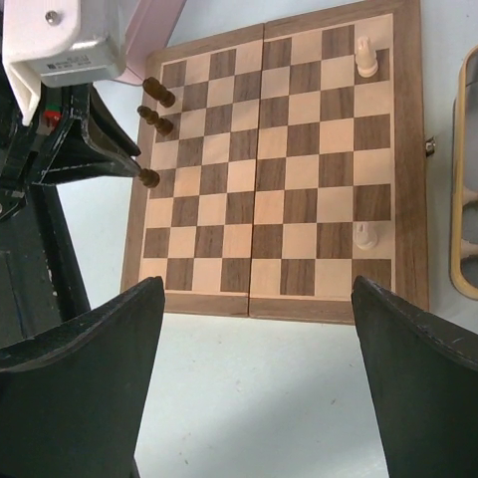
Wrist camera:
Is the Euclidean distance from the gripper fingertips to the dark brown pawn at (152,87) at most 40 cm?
yes

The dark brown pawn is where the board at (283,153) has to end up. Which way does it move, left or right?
left

